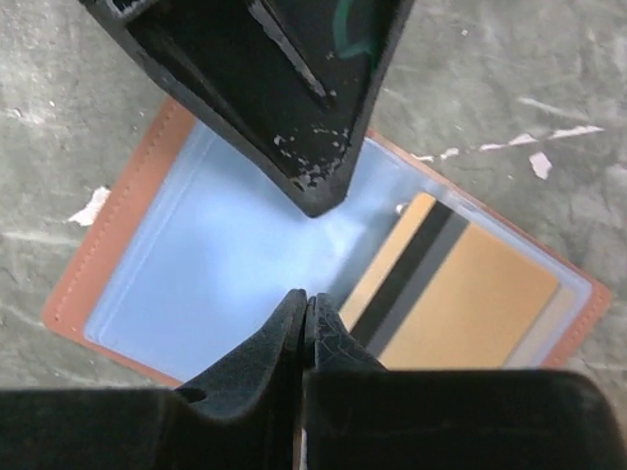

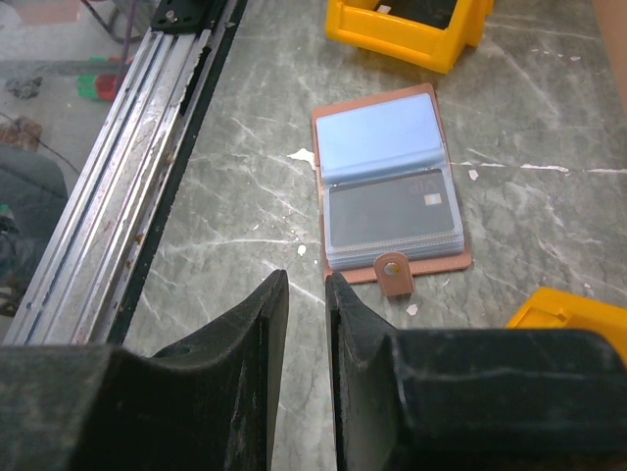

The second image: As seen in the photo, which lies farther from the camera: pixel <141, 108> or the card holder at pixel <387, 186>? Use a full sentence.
Comparing pixel <141, 108> with the card holder at pixel <387, 186>, the object at greater depth is pixel <141, 108>.

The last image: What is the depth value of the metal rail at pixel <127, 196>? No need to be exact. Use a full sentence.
The range from the camera to the metal rail at pixel <127, 196> is 37 cm.

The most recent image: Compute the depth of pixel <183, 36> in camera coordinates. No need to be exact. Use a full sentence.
Pixel <183, 36> lies at roughly 44 cm from the camera.

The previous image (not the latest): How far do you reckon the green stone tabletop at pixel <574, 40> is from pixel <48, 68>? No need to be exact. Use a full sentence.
Measured point to point, the green stone tabletop at pixel <574, 40> and pixel <48, 68> are 16 cm apart.

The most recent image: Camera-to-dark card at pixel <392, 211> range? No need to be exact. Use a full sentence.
The dark card at pixel <392, 211> is at a depth of 28 cm.

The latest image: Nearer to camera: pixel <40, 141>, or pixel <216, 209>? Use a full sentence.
In the depth comparison of pixel <40, 141> and pixel <216, 209>, the closer one is pixel <216, 209>.

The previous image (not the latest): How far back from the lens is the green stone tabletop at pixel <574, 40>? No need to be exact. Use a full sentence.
The photo places the green stone tabletop at pixel <574, 40> at a depth of 16 cm.

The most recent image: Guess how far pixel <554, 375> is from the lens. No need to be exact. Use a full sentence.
The distance from the camera to pixel <554, 375> is 3 cm.

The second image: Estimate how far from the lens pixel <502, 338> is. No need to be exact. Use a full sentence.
The scene depth at pixel <502, 338> is 3 cm.

